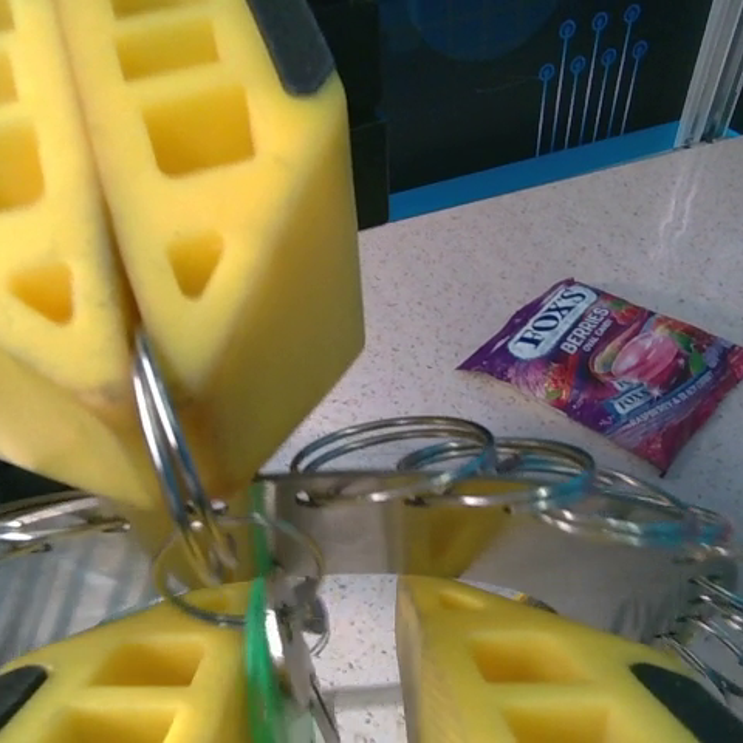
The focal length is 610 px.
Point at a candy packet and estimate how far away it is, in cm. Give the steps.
Position in the image: (633, 372)
Edges: (514, 314), (711, 414)
Span in pixels = √((711 - 514)² + (414 - 314)²) = 221 px
Physical span ≈ 16.0 cm
Depth = focal length · physical span / span in pixels = 610 · 16.0 / 221 = 44.2 cm
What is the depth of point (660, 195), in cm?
61.9
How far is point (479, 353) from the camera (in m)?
0.484
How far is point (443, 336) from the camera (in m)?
0.515
